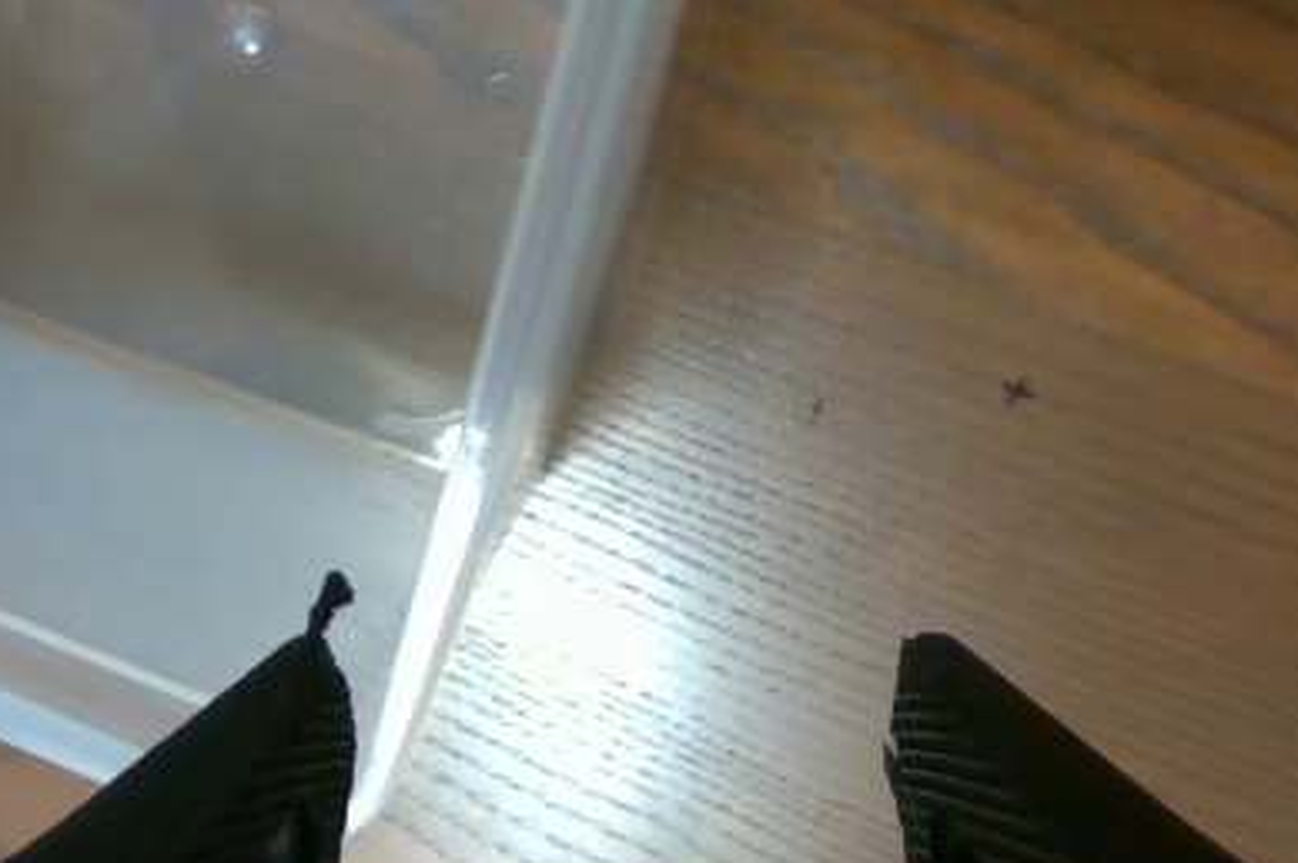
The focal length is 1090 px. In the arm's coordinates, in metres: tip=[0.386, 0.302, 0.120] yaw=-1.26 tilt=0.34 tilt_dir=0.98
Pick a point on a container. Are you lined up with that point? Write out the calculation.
Container: pixel (115, 41)
Spot straight below the gripper: (756, 396)
Error right in the picture ~ -0.141 m
Error up in the picture ~ 0.072 m
Picture right, in the arm's axes = (cos(yaw), sin(yaw)) = (cos(-1.26), sin(-1.26)) = (0.306, -0.952)
Picture up, in the arm's axes = (-sin(yaw), cos(yaw)) = (0.952, 0.306)
Move = error right * picture right + error up * picture up = -0.141 * (0.306, -0.952) + 0.072 * (0.952, 0.306) = (0.025, 0.156) m
New position = tip + move = (0.386, 0.302) + (0.025, 0.156) = (0.411, 0.458) m
Length of the move = sqrt(0.025**2 + 0.156**2) = 0.158 m
Lined up (within 0.02 m)? 0.158 >= 0.02, so no
